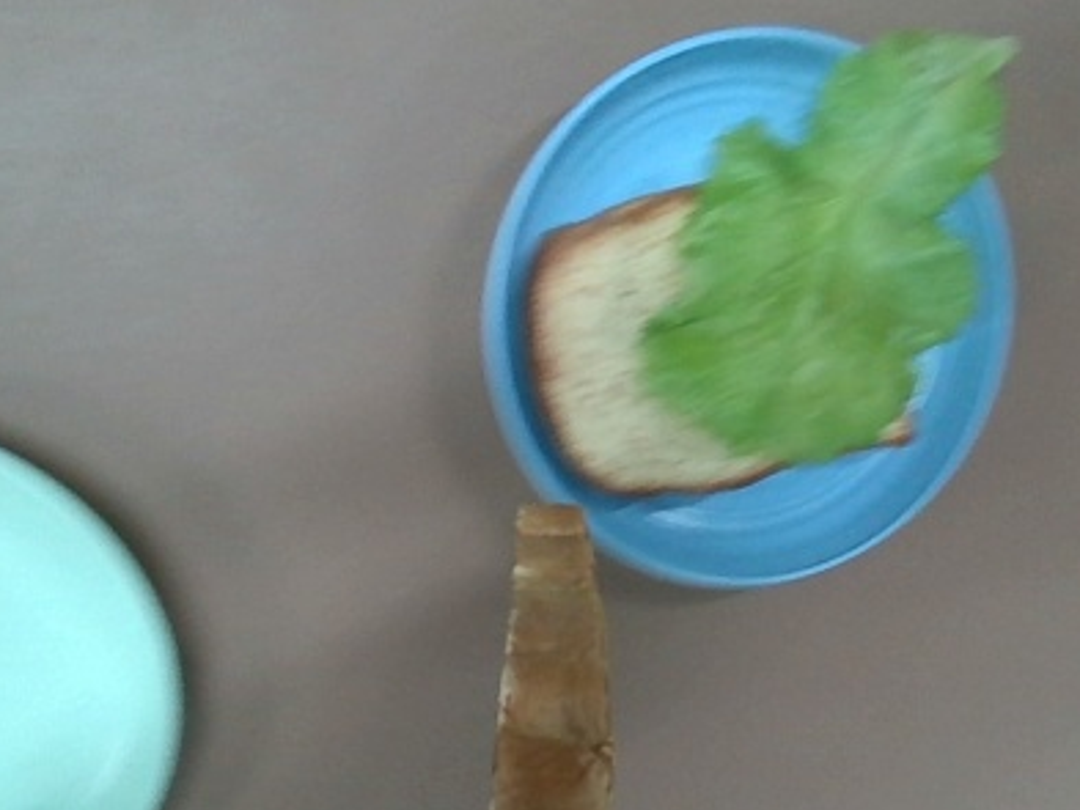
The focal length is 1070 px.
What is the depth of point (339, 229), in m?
0.363
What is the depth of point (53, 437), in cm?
35.6
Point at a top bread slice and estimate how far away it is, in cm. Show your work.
Position in the image: (608, 270)
Endpoints: (593, 222), (678, 489)
Apparent size = √((678 − 593)² + (489 − 222)²) = 280 px
Actual size ≈ 10.1 cm
Depth = focal length × actual size ÷ apparent size = 1070 × 10.1 ÷ 280 = 38.6 cm
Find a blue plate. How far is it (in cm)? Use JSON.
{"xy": [638, 138], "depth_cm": 37.4}
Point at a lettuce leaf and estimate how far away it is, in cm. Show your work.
Position in the image: (828, 275)
Endpoints: (756, 452), (922, 33)
Apparent size = √((922 − 756)² + (452 − 33)²) = 451 px
Actual size ≈ 15.5 cm
Depth = focal length × actual size ÷ apparent size = 1070 × 15.5 ÷ 451 = 36.8 cm
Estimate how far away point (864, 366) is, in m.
0.390
